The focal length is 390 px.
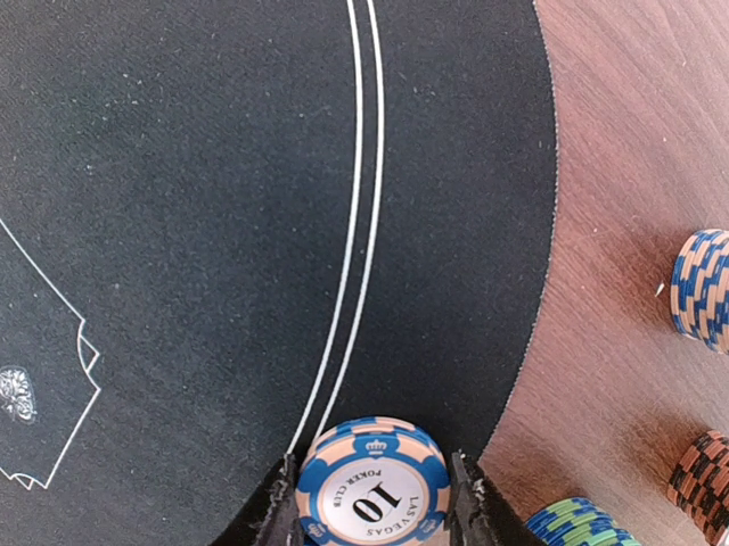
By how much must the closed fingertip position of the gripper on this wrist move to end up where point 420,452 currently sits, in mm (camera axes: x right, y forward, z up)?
(10, -9, 12)

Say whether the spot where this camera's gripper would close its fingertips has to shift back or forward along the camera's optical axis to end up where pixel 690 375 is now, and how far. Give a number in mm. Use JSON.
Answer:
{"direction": "forward", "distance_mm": 18}

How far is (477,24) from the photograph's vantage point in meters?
0.084

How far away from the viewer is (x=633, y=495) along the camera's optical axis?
115 millimetres

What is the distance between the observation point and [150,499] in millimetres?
91

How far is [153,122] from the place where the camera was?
7.9cm

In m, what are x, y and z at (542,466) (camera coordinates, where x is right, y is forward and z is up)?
(0.056, 0.105, -0.063)

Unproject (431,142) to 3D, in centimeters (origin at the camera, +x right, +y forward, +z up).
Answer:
(1.4, 8.7, 3.0)

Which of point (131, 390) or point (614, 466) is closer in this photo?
point (131, 390)

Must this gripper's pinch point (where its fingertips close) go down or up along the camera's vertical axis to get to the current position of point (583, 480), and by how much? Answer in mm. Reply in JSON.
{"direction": "down", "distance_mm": 20}

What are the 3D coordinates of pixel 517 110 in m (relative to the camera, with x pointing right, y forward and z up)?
(0.038, 0.088, 0.041)

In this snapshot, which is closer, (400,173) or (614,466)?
(400,173)

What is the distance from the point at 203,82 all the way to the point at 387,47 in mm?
45

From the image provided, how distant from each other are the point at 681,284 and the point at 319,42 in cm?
12.9

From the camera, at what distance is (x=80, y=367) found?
0.084m

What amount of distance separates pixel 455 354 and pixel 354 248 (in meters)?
0.037

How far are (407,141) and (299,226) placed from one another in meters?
0.032

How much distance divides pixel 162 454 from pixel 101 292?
4.7 centimetres

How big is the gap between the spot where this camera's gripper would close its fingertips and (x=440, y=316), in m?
0.046

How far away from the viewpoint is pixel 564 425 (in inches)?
4.09

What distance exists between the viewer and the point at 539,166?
0.298 feet

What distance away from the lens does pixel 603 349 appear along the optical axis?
0.335 ft

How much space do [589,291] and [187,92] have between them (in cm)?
11.9

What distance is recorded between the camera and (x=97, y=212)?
80 mm

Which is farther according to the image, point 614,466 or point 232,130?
point 614,466
